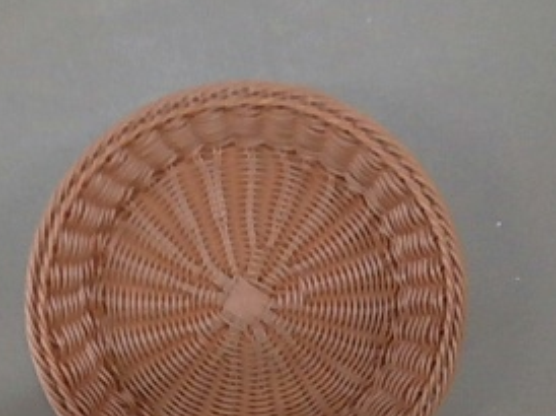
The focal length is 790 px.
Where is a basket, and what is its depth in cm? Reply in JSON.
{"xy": [246, 279], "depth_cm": 56.6}
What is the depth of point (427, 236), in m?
0.522
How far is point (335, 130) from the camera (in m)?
0.514
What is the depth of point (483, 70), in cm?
55.4
